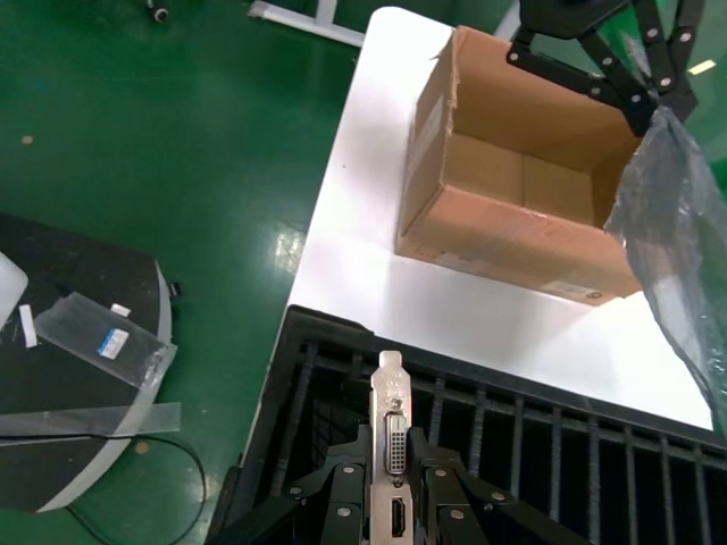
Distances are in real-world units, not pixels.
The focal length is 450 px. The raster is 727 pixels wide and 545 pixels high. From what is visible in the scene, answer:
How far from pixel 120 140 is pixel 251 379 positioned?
805 mm

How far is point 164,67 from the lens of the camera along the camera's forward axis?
1.427 metres

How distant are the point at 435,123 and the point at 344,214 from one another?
0.159 m

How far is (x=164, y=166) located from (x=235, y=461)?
855 mm

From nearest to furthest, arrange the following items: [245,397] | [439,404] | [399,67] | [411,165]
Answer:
[439,404] < [411,165] < [399,67] < [245,397]

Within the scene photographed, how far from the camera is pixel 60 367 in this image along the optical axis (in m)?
0.842

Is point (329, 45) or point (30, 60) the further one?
point (329, 45)

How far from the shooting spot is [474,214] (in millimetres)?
463

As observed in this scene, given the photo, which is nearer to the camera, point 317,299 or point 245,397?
point 317,299

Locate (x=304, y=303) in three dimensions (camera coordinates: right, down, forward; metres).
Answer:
(-0.071, 0.033, 0.523)

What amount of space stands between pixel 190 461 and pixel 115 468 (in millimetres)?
163

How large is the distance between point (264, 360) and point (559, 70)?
1.054m

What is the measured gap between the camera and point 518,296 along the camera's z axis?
0.600 metres

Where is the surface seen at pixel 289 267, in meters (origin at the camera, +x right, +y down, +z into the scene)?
(-0.223, -0.023, 1.294)

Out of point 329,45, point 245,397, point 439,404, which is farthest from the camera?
point 329,45

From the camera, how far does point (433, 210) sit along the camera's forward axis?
0.468 m

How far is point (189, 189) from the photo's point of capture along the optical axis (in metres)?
1.299

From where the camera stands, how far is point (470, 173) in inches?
25.86

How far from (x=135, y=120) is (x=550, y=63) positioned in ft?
4.530

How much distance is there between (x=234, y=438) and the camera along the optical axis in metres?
1.097

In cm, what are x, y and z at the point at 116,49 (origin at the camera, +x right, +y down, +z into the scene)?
(-79.6, -72.2, 140.3)

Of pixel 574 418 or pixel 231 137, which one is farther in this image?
pixel 231 137

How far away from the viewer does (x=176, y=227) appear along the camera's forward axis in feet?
4.098
